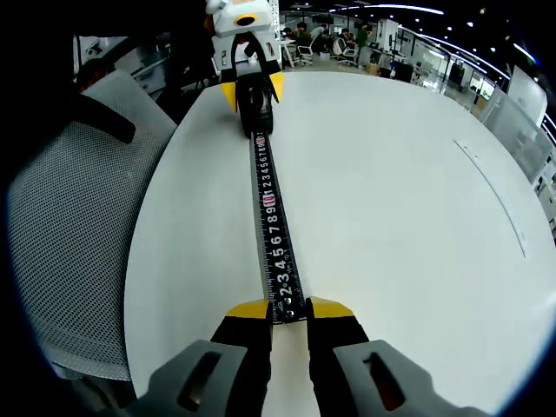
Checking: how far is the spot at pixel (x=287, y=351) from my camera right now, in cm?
10.4
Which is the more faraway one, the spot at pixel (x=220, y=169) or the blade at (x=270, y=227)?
spot at pixel (x=220, y=169)
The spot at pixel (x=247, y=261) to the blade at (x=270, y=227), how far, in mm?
34
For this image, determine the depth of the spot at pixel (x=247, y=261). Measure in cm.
14.7
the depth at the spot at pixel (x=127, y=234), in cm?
18.2
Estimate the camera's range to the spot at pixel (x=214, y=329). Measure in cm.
11.4
